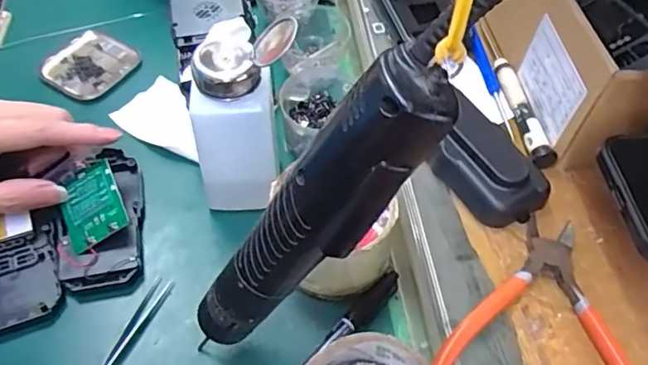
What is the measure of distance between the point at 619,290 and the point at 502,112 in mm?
148

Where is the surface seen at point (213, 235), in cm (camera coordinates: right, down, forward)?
(-8.0, 3.8, 41.0)

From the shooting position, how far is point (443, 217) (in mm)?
364

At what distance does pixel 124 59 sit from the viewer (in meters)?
0.502

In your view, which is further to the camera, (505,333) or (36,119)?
(36,119)

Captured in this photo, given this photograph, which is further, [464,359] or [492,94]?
[492,94]

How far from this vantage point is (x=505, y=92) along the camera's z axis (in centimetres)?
42.0

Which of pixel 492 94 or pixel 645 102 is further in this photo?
pixel 492 94

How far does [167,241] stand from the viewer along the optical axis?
0.404 meters

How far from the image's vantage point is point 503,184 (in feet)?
1.137

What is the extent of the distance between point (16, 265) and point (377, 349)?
248 millimetres

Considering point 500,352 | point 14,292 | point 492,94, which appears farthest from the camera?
point 492,94

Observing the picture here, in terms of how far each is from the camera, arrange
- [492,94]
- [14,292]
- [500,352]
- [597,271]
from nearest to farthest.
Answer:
1. [500,352]
2. [597,271]
3. [14,292]
4. [492,94]

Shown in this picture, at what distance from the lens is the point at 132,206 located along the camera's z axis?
16.18 inches

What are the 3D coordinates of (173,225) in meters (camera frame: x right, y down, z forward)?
(-0.109, 0.031, 0.412)

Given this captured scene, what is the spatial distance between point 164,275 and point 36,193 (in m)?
0.102

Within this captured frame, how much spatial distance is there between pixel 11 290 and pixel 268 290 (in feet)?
0.671

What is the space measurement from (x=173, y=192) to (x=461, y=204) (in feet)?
0.692

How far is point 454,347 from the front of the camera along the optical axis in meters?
0.298

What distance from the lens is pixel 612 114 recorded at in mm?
341

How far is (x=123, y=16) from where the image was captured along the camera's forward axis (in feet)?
1.739

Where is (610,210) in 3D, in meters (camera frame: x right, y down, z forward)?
(0.184, 0.018, 0.366)

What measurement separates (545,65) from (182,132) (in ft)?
0.998
